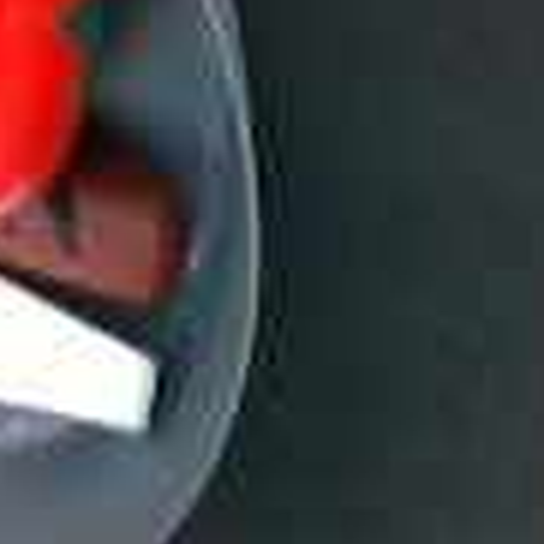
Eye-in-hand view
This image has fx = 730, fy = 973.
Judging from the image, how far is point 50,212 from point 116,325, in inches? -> 1.1
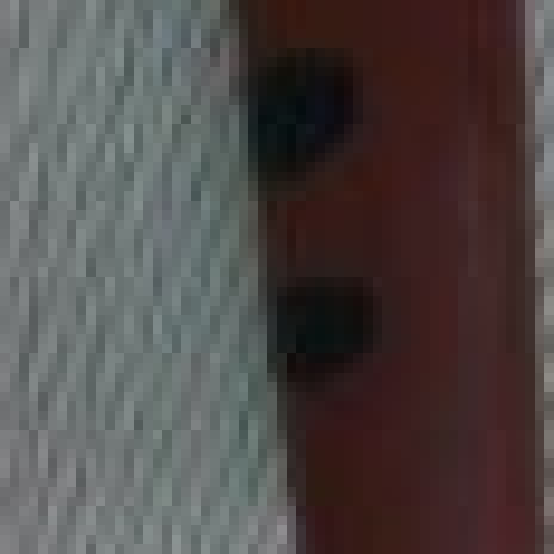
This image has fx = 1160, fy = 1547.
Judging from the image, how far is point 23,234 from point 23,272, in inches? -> 0.1
